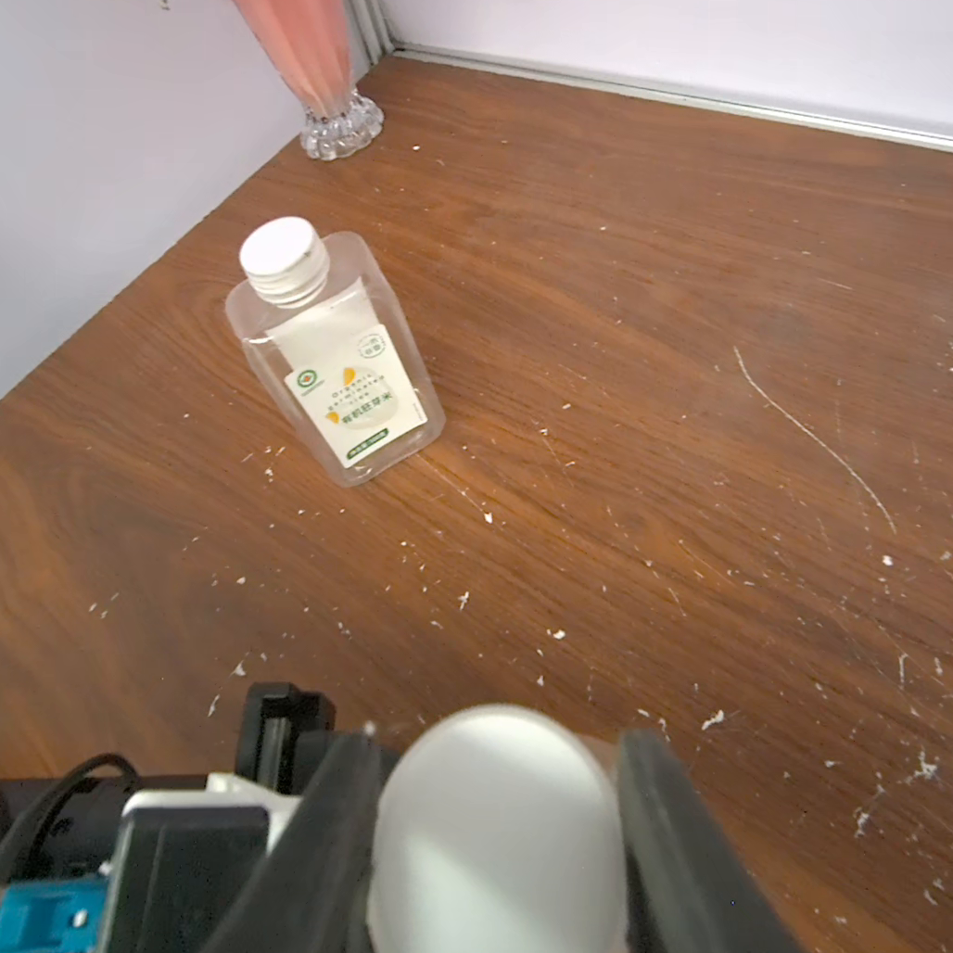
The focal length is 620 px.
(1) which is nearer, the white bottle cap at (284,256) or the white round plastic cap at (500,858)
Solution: Looks like the white round plastic cap.
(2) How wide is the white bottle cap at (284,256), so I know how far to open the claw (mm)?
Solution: Around 41 millimeters, I'd say.
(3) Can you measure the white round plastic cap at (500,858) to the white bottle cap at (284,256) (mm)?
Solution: Estimated: 277 millimeters.
